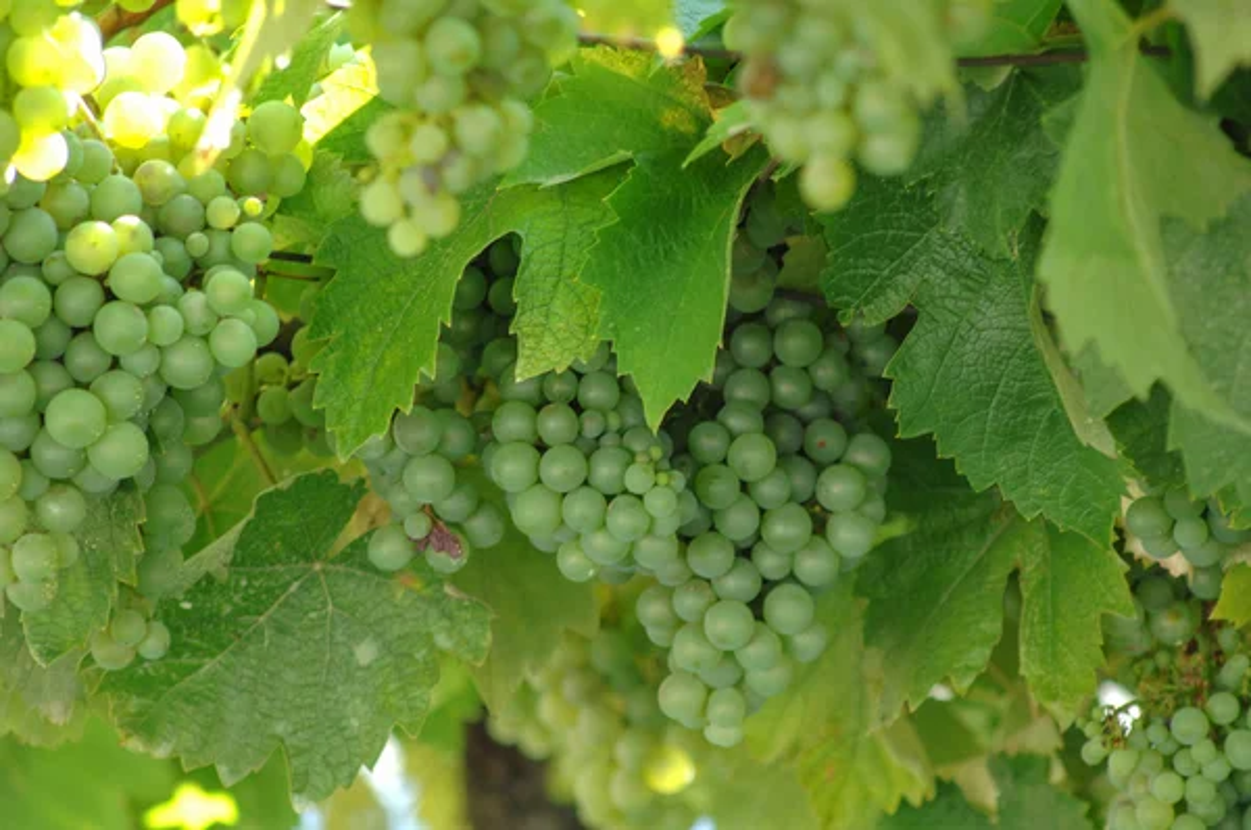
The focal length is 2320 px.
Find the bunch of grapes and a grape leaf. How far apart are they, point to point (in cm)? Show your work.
Bunch of grapes: pixel (445, 432), depth ≈ 64.4 cm
Grape leaf: pixel (297, 651), depth ≈ 67.8 cm
Gap across the image ≈ 7.9 cm
Depth gap = 67.8 - 64.4 = 3.4 cm
Total distance = √(gap across the image² + depth gap²) = √(7.9² + 3.4²) = 8.6 cm
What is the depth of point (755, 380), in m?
0.644
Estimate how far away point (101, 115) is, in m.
0.599
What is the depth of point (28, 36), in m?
0.547
